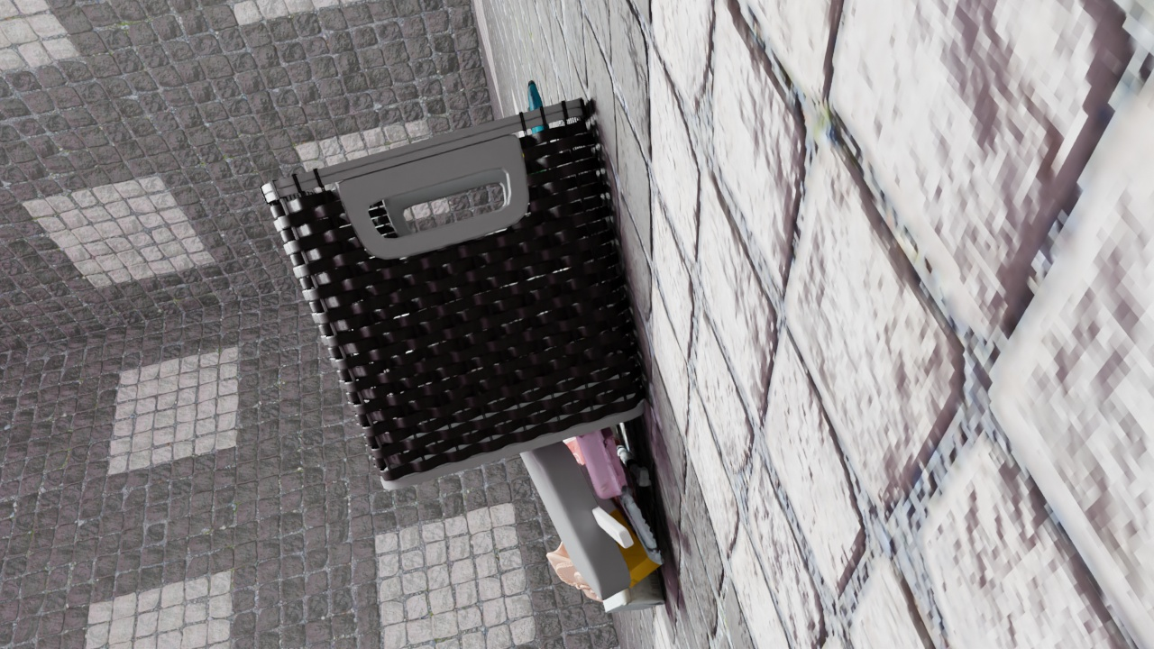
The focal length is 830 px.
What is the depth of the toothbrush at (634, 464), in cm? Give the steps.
Edge pixels: (618, 444), (650, 486)
True size across the view ≈ 5.5 cm
Size in pixels = √((650 - 618)² + (486 - 444)²) = 53 px
Distance from the camera = focal length · true size / size in pixels = 830 · 5.5 / 53 = 86.1 cm
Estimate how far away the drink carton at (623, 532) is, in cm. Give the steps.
Edge pixels: (609, 497), (649, 575)
True size across the view ≈ 9.0 cm
Size in pixels = √((649 - 609)² + (575 - 497)²) = 88 px
Distance from the camera = focal length · true size / size in pixels = 830 · 9.0 / 88 = 84.9 cm
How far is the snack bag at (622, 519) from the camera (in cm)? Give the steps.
Edge pixels: (568, 438), (623, 610)
True size across the view ≈ 20.1 cm
Size in pixels = √((623 - 568)² + (610 - 438)²) = 181 px
Distance from the camera = focal length · true size / size in pixels = 830 · 20.1 / 181 = 92.2 cm
